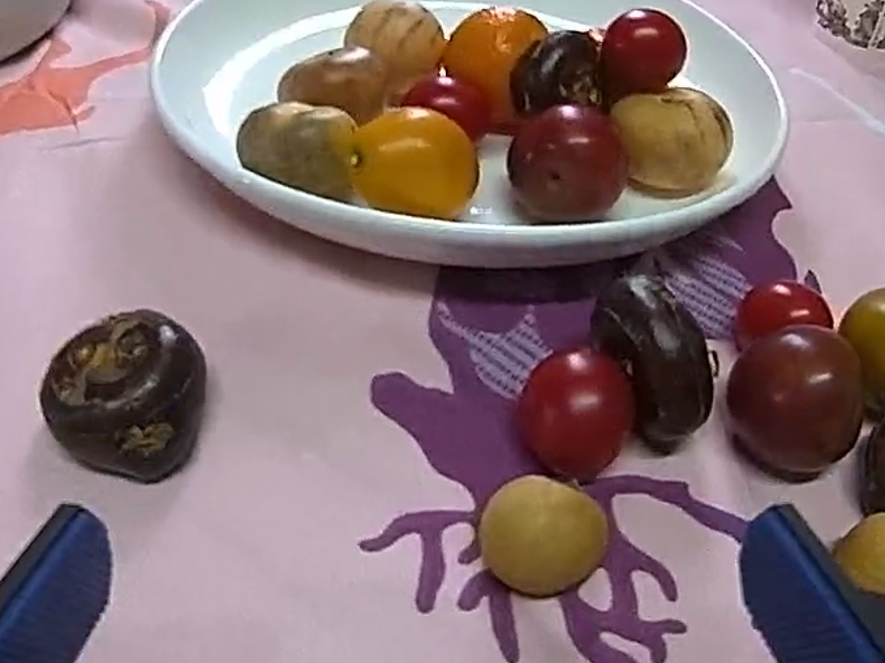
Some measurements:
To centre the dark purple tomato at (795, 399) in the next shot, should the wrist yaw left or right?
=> right
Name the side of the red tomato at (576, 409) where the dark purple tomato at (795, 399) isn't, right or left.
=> left
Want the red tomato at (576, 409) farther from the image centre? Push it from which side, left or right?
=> left
